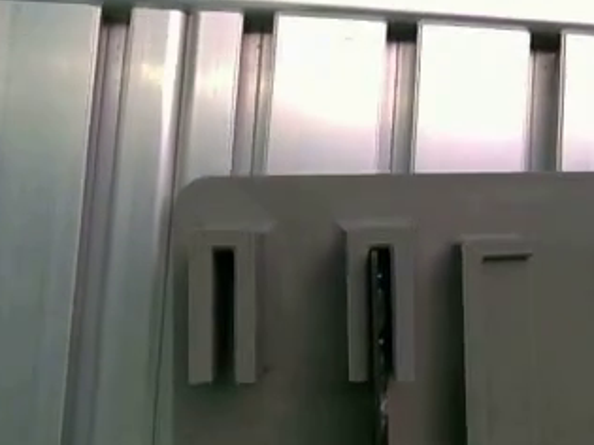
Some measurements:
Estimate depth: the spot at pixel <70, 87>. (in cm)
20.4
Estimate the camera's range to the spot at pixel <66, 163>. (in cm)
20.4
Distance of the spot at pixel <33, 280> from the lens in cm?
20.3
how far the spot at pixel <570, 255> from the spot at pixel <285, 153>
(in cm)
8.0
